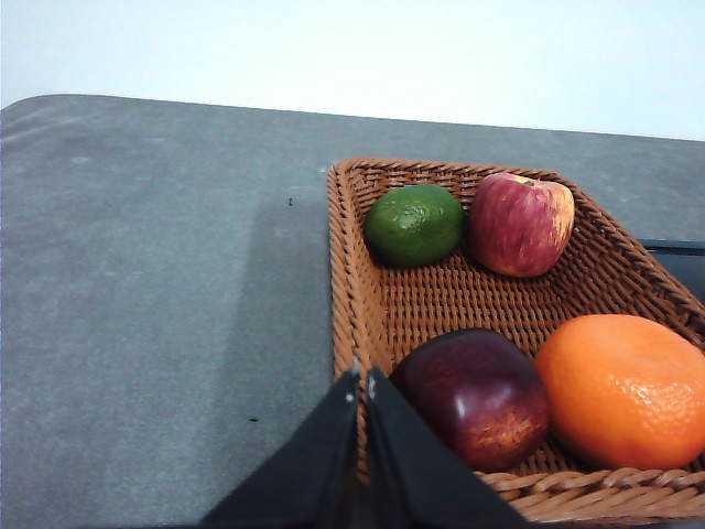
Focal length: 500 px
1. Is the sign of range_to(the dimpled orange at (622, 379)) minus range_to(the red-yellow apple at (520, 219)) positive or negative? Format: JSON
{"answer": "negative"}
2. For someone facing the camera, would it be right to tell them the green round fruit at (414, 223) is on their right compared to the dimpled orange at (622, 379)? Format: JSON
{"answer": "yes"}
3. If this photo were printed as a transparency, would the dimpled orange at (622, 379) appear on the left or right when viewed face-up? Format: JSON
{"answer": "right"}
4. If the red-yellow apple is struck on the side facing toward the green round fruit at (414, 223), which way does it get knocked from the camera's view, right or left? Format: JSON
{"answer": "right"}
5. Pulled directly away from the camera, would the dimpled orange at (622, 379) lead the way ahead of the red-yellow apple? Format: JSON
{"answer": "no"}
6. Which is nearer to bumping into the top border of the picture: the red-yellow apple or the dimpled orange at (622, 379)? Format: JSON
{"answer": "the red-yellow apple"}
